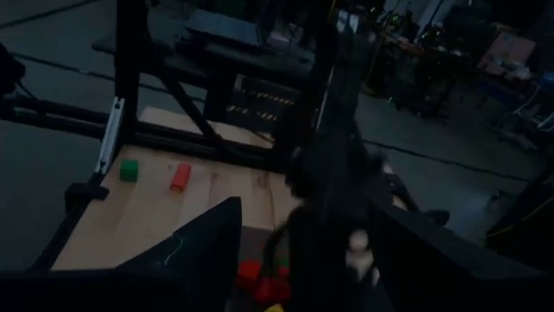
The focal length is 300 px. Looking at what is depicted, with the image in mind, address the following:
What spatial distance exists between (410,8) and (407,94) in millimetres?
1377

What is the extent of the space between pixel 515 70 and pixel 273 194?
5.251 m

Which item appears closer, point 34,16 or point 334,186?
point 334,186

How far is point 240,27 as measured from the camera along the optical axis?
1100mm

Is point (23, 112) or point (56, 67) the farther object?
point (56, 67)

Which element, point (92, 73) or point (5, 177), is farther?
point (92, 73)

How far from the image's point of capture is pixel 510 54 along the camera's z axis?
428.5cm

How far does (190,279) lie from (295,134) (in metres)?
0.616

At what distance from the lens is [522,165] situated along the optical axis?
4.131 m

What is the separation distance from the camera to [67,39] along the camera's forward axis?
2.878m

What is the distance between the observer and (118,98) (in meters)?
0.582

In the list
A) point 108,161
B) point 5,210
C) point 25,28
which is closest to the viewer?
point 5,210

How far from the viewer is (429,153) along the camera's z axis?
11.245ft

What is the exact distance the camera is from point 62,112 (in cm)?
63.1

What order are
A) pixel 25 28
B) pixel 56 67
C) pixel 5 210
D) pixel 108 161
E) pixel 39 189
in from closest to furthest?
pixel 5 210 → pixel 39 189 → pixel 108 161 → pixel 56 67 → pixel 25 28

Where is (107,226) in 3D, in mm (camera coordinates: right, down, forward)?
(-270, 113, 467)

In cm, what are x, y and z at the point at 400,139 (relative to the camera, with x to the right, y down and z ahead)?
(147.2, -19.5, 349.3)

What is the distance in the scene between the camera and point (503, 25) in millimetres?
4383

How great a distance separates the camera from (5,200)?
0.452 m

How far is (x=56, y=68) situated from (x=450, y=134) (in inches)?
187.29

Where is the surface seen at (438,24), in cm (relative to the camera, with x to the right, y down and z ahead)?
(235.6, -193.0, 427.3)

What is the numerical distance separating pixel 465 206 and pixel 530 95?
2.850 metres

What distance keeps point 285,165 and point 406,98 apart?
427.5cm
